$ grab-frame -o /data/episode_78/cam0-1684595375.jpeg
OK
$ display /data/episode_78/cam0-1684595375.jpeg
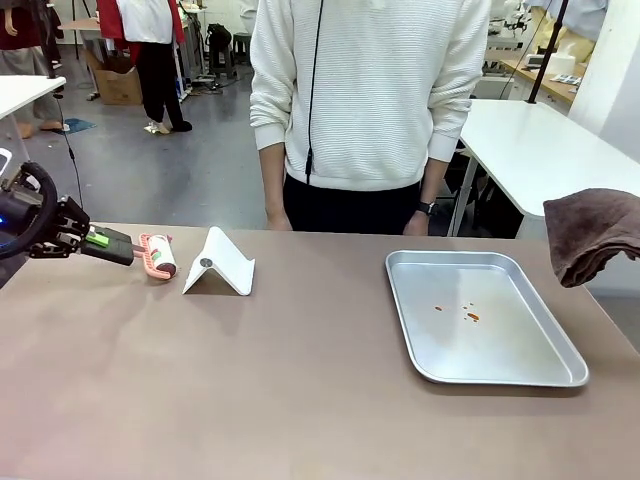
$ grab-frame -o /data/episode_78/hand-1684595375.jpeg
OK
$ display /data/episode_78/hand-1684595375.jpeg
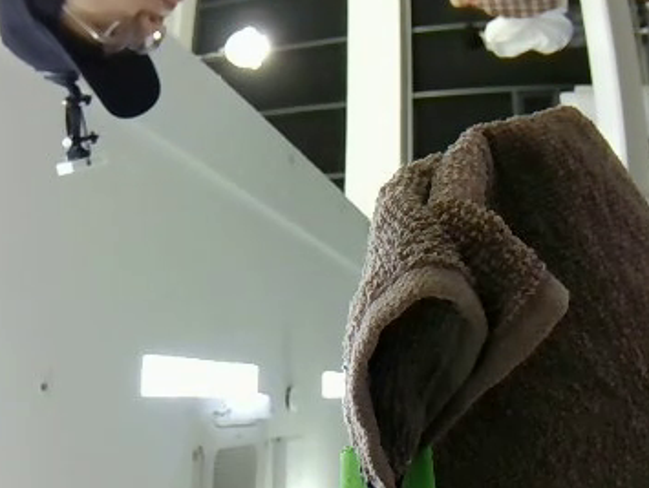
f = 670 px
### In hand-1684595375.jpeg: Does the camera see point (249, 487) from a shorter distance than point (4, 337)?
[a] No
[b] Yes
a

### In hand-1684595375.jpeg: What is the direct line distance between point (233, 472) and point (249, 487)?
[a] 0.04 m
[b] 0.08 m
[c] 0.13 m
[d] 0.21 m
d

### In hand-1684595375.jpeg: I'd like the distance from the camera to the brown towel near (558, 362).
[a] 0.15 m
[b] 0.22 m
a

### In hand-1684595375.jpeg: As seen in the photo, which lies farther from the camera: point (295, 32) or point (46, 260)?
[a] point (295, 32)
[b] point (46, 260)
a

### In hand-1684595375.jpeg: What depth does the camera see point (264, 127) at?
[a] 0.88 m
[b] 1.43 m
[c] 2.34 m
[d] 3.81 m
d

